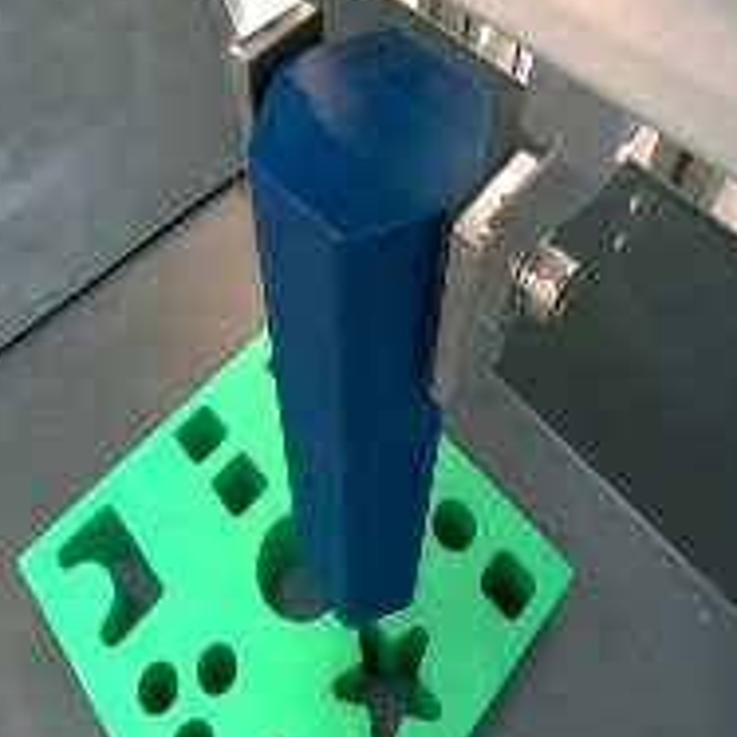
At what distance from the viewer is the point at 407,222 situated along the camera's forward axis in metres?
0.12

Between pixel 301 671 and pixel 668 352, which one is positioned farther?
pixel 668 352

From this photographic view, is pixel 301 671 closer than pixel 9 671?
Yes

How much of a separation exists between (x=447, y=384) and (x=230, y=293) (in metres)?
0.41

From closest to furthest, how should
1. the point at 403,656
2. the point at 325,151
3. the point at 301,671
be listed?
the point at 325,151 → the point at 301,671 → the point at 403,656

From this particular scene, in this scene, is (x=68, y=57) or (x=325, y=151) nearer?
(x=325, y=151)

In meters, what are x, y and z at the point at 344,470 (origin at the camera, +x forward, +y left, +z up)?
(0.159, 0.006, -0.020)

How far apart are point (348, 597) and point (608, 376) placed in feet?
0.87

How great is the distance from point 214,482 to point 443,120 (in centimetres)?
28.6

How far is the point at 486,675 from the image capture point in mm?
326

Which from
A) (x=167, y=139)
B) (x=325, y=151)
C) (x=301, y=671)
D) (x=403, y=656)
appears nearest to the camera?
(x=325, y=151)

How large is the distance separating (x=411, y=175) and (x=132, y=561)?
1.118 ft

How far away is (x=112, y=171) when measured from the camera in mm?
523

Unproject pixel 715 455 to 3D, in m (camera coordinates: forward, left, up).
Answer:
(0.372, -0.205, -0.039)

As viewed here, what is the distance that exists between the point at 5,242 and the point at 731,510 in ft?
1.76

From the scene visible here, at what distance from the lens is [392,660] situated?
1.141 ft

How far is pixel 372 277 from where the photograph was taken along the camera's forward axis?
121 millimetres

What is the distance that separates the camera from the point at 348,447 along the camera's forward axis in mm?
153

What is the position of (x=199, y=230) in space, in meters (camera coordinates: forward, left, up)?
(0.551, 0.153, 0.093)

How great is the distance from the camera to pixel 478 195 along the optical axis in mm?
118

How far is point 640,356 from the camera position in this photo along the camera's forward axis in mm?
384

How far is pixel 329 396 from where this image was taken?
0.14 m

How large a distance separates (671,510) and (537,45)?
0.39 meters
